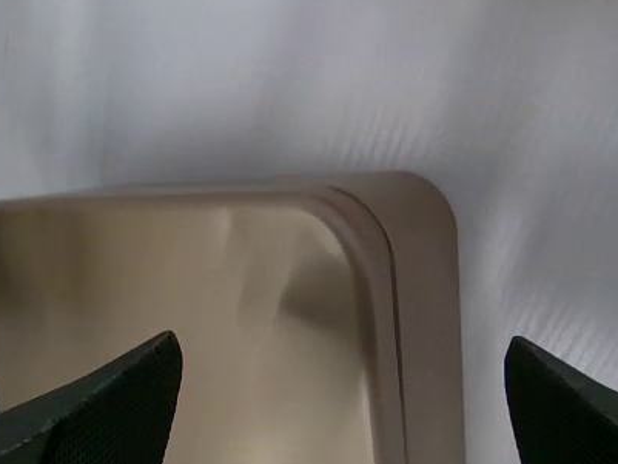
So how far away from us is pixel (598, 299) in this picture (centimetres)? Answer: Approximately 18.2 cm.
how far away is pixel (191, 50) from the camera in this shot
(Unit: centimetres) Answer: Approximately 25.2 cm.
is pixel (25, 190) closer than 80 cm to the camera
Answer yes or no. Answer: Yes.
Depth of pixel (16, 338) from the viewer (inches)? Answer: Approximately 9.2 in.
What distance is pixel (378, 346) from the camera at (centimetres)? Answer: Approximately 15.7 cm.
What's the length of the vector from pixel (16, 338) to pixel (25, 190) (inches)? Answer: Approximately 4.7 in.
